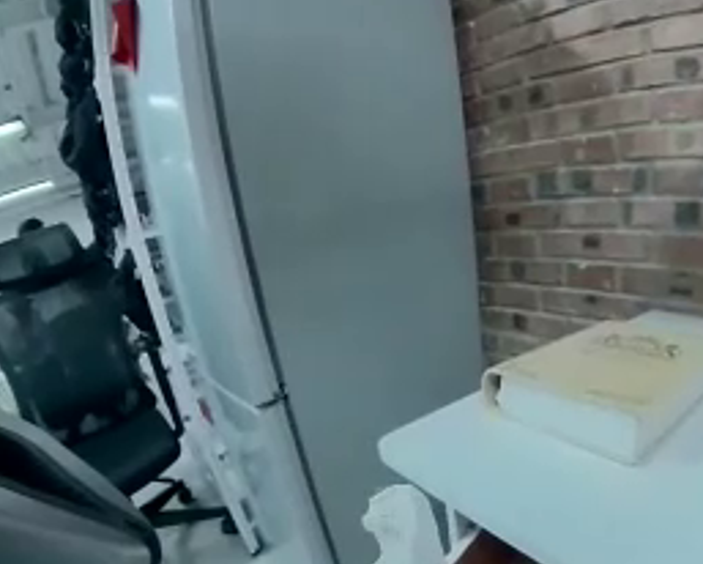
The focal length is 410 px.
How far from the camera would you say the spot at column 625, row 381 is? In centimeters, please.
The depth is 28.6 centimeters.
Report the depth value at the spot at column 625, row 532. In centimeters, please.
The camera is 18.1 centimeters from the spot at column 625, row 532.
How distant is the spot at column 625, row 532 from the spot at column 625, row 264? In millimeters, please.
Looks like 631 millimeters.
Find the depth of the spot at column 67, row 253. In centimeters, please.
Close to 140.9 centimeters.
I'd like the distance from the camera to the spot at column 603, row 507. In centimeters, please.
Maybe 20.7 centimeters.
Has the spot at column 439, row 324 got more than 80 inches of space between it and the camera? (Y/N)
N.
